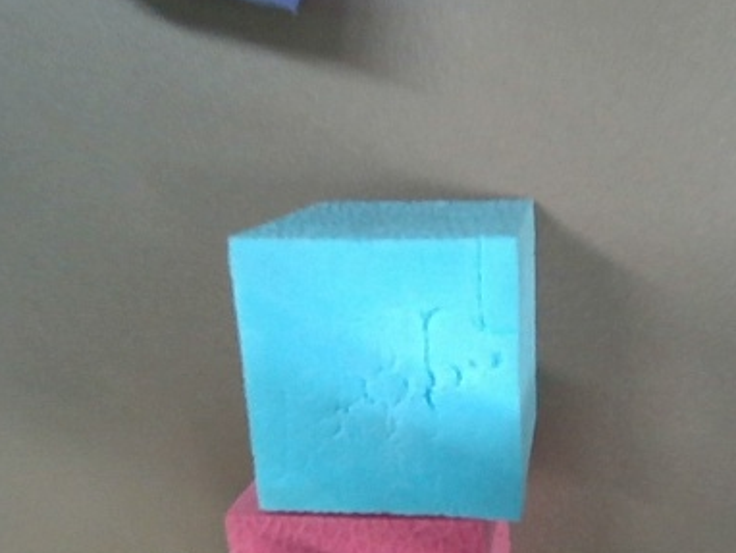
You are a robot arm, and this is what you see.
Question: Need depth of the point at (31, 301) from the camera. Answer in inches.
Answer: ~9.5 in

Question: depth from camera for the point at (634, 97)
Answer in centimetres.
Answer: ~18.3 cm

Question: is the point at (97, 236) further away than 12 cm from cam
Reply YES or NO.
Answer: YES

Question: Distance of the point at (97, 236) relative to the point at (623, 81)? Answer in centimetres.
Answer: ~15.4 cm

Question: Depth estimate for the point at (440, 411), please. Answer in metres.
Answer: ~0.148 m

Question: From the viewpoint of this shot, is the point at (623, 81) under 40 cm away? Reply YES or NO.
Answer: YES

